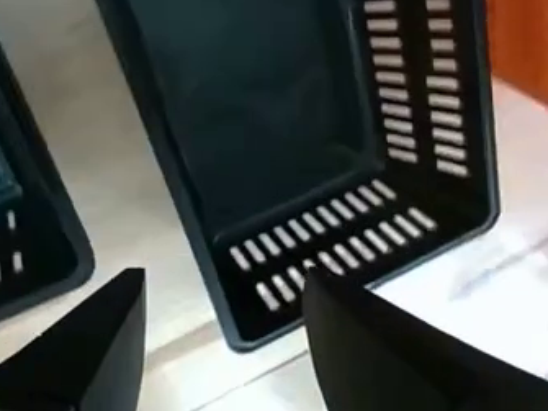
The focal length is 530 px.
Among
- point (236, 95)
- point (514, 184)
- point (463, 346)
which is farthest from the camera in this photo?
point (514, 184)

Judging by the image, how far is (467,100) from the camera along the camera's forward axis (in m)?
0.19

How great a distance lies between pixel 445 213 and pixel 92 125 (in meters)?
0.13

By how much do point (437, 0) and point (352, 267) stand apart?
93mm

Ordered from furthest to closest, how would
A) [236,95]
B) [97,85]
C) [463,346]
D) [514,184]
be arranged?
[514,184], [236,95], [97,85], [463,346]

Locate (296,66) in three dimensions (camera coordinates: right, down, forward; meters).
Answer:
(0.008, -0.054, 0.213)

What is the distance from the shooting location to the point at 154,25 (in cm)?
18.2

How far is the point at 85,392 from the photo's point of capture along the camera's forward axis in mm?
58

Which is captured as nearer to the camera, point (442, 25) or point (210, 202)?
point (442, 25)

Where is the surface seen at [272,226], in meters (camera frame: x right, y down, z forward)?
(-0.002, 0.009, 0.222)

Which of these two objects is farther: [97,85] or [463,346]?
[97,85]

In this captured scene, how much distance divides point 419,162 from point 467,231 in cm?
3.3

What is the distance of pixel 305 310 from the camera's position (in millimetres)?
109

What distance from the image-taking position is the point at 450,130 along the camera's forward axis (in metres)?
0.20

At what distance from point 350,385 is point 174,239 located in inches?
5.55

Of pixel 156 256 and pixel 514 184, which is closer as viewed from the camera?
pixel 156 256

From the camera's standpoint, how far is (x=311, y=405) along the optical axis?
29.0 cm

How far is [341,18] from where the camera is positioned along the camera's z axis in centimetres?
21.4

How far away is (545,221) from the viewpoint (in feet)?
1.03

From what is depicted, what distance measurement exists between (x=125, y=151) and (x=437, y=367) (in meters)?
0.15

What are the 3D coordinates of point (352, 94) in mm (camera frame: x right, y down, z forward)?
(31, -46, 227)

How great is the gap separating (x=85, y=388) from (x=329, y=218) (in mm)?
168

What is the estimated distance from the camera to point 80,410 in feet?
0.18
